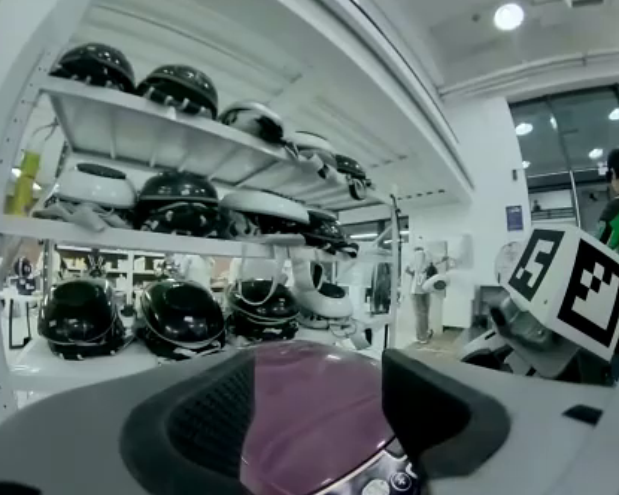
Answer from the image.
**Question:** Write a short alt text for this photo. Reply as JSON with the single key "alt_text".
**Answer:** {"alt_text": "Wide-angle view past a gripper of white metal shelves holding rounded black and white objects, with a cube of black-and-white markers at the right"}

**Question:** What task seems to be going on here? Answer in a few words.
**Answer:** Possibly handling rounded items near storage shelves

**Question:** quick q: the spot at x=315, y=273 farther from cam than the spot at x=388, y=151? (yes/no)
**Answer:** No

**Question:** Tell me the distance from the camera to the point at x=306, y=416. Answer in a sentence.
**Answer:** Its depth is about 193 mm.

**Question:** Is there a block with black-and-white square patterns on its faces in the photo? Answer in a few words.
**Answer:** Yes, on the right side

